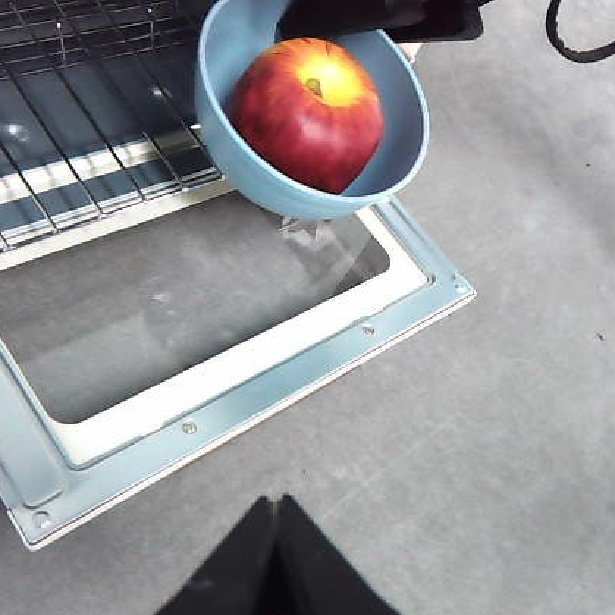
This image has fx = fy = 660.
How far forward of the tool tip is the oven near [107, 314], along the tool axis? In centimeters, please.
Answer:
~25.8 centimeters
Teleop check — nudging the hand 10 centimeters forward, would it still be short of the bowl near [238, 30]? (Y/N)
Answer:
Y
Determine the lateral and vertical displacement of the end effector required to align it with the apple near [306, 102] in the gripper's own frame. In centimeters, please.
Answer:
right by 1.3 centimeters and up by 7.2 centimeters
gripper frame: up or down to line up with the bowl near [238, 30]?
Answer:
up
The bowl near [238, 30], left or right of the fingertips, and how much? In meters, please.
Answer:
left by 0.021 meters
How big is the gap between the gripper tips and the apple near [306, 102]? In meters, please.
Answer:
~0.248 meters
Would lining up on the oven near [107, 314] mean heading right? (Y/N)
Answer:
N
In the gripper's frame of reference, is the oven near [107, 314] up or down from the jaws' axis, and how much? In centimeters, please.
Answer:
down by 4.1 centimeters
